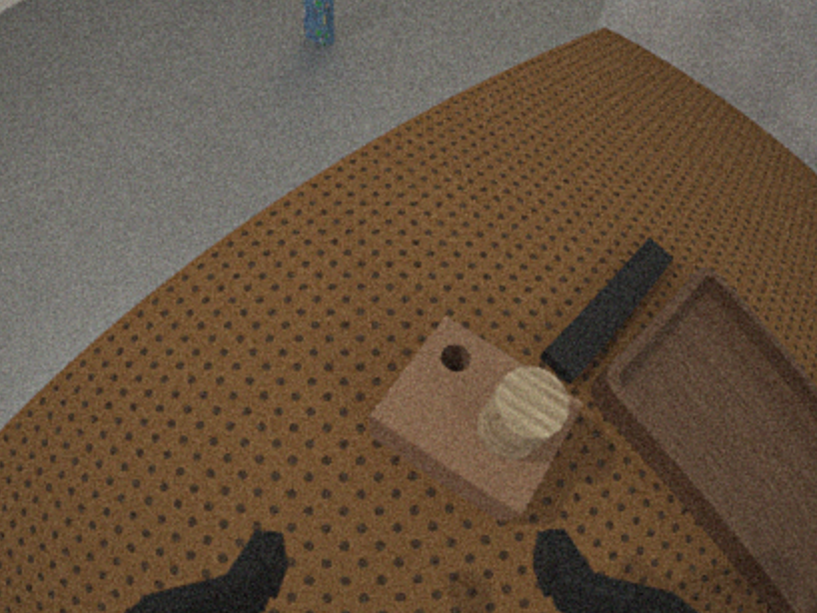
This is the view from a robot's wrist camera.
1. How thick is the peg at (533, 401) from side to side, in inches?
1.1 in
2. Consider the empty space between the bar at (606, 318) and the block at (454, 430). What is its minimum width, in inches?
0.9 in
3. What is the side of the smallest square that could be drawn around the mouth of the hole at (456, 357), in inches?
0.6 in
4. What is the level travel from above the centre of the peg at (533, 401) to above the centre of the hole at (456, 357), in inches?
1.6 in
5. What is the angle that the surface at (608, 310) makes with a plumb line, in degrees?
90°
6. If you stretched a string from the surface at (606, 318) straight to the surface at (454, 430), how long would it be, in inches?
5.0 in
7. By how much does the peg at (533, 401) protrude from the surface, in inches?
1.4 in
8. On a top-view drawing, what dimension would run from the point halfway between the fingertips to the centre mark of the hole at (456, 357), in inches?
3.7 in
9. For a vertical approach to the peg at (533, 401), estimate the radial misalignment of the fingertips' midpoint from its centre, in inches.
2.9 in
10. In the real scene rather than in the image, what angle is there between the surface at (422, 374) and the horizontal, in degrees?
0°
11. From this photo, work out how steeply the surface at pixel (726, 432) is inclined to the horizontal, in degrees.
0°
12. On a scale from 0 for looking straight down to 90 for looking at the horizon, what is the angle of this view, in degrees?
32°
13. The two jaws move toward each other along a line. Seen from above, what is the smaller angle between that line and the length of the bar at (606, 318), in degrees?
43°
